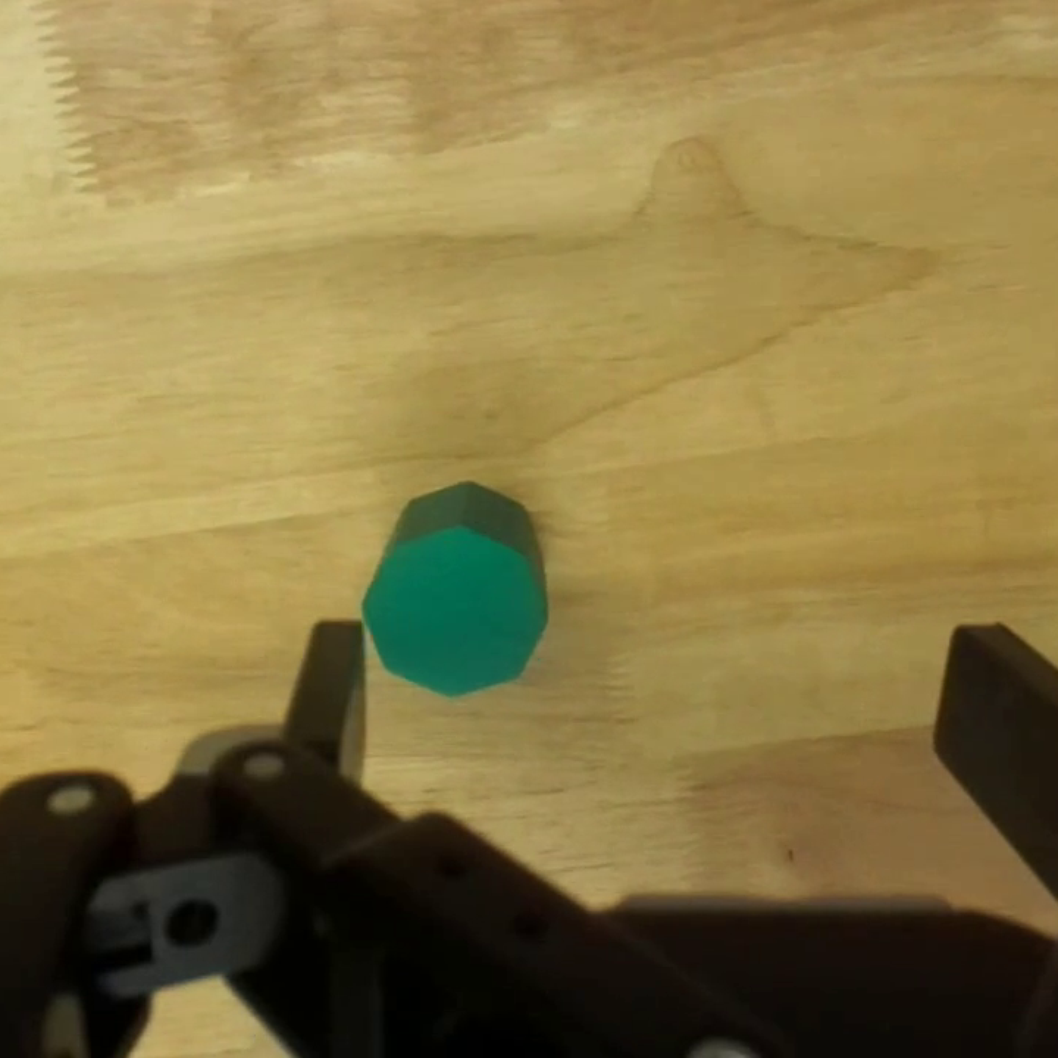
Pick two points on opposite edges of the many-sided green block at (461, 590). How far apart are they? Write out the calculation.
Real span ≈ 3.7 cm
Edge pixels: (382, 556), (545, 627)
Apparent span = √((545 - 382)² + (627 - 556)²) = 178 px
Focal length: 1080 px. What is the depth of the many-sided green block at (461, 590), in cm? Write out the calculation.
Depth = focal length × real span / apparent span = 1080 × 3.7 / 178 = 22.4 cm
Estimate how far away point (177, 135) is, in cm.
24.1
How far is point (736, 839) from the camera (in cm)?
28.1
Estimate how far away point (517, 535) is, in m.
0.238
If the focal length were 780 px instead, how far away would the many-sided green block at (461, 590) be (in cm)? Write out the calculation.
Depth = focal length × real span / apparent span = 780 × 3.7 / 178 = 16.2 cm
